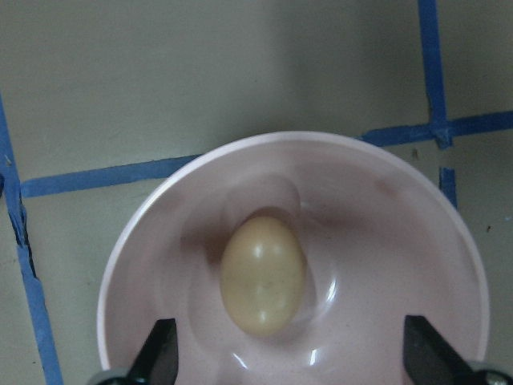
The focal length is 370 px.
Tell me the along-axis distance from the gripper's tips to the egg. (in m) ~0.015m
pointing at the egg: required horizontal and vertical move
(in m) 0.010m to the left, then 0.025m up
